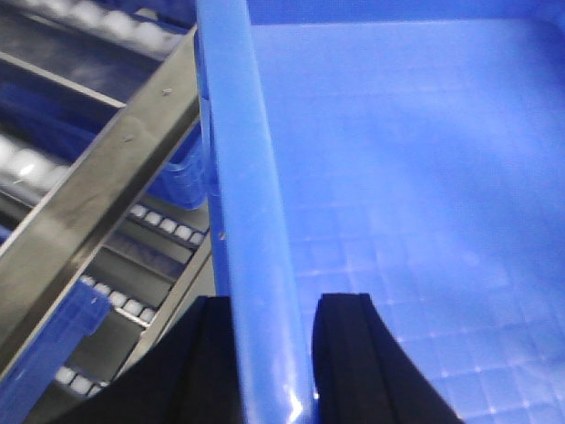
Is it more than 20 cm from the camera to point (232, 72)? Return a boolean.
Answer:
False
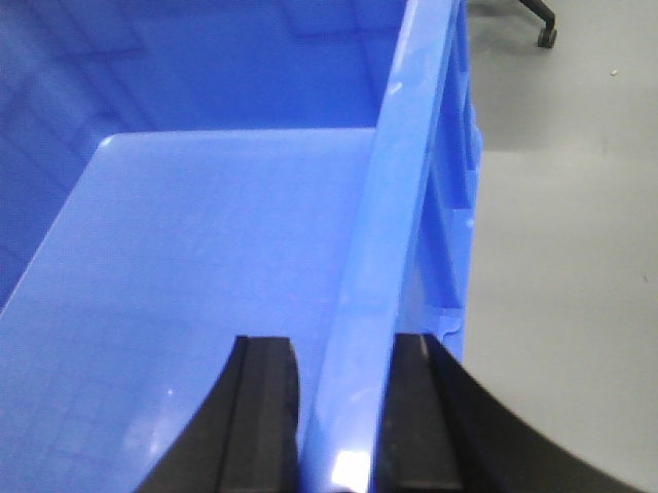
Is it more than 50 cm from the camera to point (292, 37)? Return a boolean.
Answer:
False
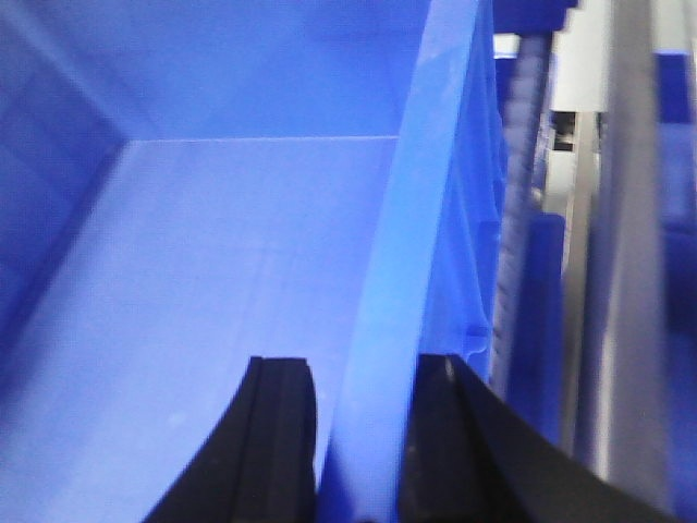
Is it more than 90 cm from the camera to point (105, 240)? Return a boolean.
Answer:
False
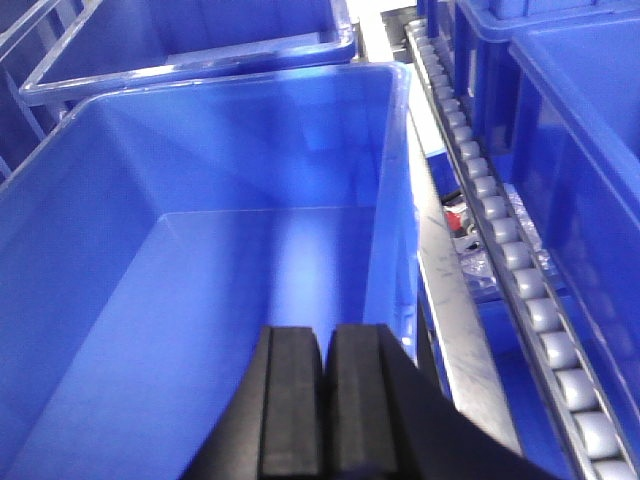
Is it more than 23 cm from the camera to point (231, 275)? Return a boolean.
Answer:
True
